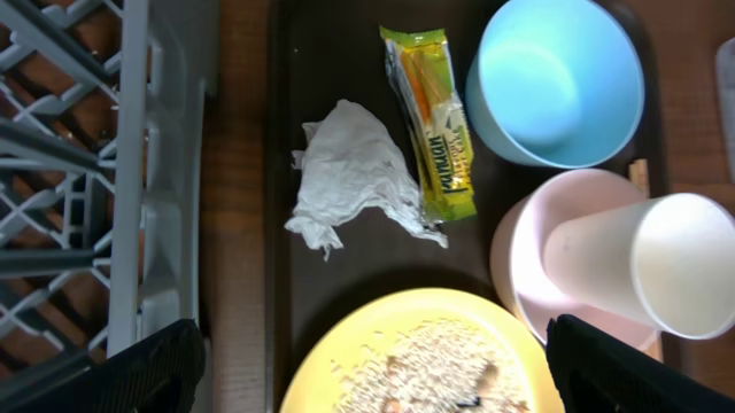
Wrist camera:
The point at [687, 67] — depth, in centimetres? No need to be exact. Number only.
32
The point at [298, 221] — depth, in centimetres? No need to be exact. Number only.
22
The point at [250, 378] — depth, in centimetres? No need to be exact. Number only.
23
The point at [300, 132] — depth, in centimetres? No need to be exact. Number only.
25
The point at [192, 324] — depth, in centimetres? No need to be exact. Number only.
9
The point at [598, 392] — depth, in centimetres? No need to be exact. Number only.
7
